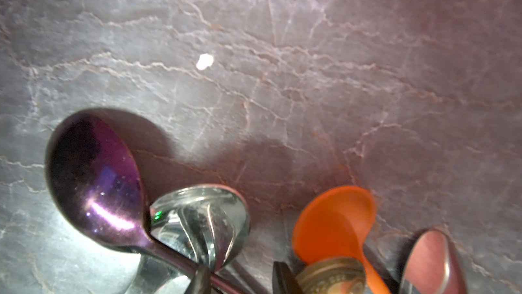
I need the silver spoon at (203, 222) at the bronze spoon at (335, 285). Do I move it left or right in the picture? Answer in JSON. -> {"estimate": "right"}
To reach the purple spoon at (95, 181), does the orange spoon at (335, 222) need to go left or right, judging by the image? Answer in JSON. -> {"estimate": "left"}
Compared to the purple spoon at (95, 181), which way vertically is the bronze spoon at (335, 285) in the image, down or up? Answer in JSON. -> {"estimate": "down"}
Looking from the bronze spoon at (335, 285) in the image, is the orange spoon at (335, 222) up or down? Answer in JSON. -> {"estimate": "up"}
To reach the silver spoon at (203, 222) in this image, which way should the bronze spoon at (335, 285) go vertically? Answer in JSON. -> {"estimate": "up"}
